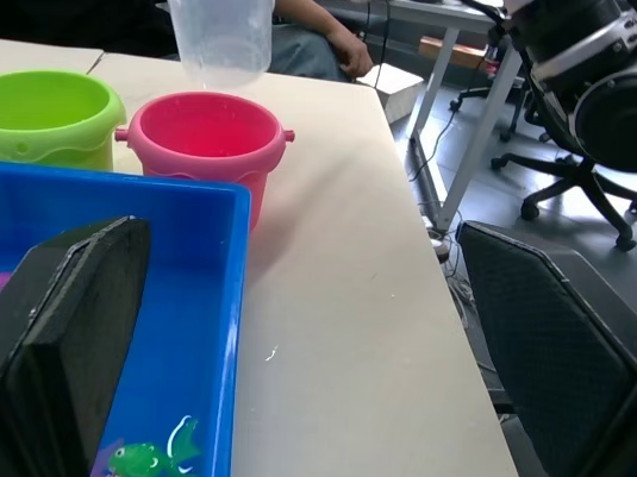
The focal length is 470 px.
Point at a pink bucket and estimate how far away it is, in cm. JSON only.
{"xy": [217, 137], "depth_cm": 40.2}
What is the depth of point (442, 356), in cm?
31.4
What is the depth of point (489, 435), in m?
0.27
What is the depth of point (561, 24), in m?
0.30
